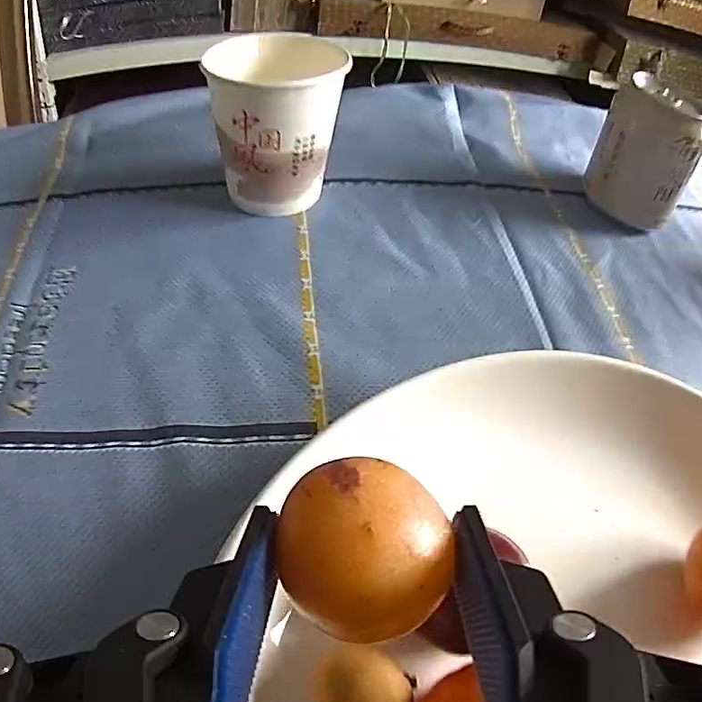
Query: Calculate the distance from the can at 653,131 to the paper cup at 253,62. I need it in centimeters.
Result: 22.6 centimeters
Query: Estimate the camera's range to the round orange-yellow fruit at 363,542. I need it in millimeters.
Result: Close to 102 millimeters.
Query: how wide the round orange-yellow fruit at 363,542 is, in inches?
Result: Somewhere near 1.5 inches.
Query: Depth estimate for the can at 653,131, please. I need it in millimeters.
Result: It's 264 millimeters away.
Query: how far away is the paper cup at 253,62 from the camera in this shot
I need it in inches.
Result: It's 9.8 inches away.
